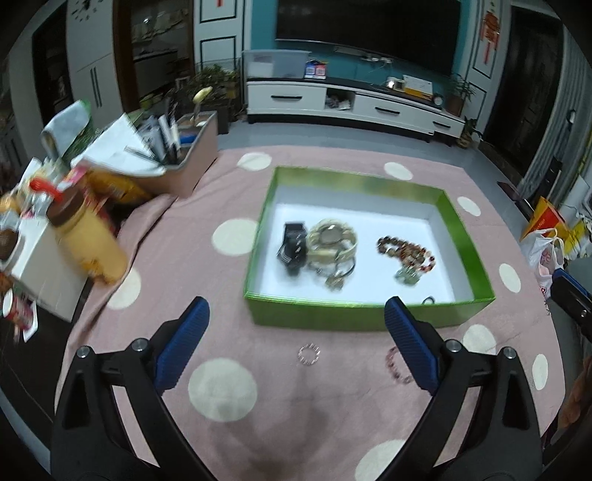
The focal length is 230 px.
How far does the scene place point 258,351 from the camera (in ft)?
0.701

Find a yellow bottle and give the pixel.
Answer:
(91, 237)

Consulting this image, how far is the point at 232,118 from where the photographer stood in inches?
65.23

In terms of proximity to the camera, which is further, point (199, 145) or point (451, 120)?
point (451, 120)

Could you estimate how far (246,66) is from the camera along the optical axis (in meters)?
1.322

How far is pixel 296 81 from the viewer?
142.0 cm

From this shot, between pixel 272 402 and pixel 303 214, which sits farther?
pixel 303 214

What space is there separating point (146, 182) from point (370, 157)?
1.534 ft

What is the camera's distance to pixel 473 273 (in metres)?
0.227

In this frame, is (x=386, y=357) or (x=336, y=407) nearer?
(x=336, y=407)

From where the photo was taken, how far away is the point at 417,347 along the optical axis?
7.1cm

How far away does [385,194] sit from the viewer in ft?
1.100

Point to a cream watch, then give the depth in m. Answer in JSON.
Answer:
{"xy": [333, 237], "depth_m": 0.299}

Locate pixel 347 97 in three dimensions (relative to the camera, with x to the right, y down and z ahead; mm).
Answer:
(429, -1144, 1623)

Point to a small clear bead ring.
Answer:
[309, 354]

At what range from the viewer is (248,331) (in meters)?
0.229

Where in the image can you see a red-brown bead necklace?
[407,252]

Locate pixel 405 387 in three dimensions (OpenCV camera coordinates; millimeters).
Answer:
(120, 168, 186)

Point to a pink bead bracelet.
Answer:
(397, 366)

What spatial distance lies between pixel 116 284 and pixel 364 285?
338mm

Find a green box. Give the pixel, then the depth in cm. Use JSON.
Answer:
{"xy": [370, 317], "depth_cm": 19.8}

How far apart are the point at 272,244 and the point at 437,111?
7.007ft

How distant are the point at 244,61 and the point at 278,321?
5.813 feet
